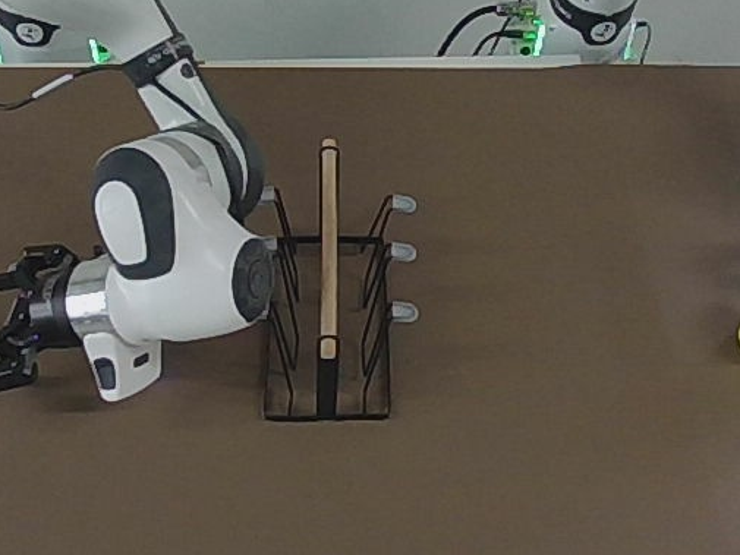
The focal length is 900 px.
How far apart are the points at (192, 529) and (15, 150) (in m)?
0.550
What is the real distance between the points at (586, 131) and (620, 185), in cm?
9.3
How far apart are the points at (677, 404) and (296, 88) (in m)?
0.622
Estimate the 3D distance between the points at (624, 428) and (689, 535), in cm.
11.9
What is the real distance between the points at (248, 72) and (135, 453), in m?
0.560
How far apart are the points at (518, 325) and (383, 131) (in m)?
0.324
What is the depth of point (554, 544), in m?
0.873
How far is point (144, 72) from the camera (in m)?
0.823
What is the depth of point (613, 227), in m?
1.093
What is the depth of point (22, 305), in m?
0.868
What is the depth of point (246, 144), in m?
0.819
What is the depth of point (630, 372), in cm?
97.9
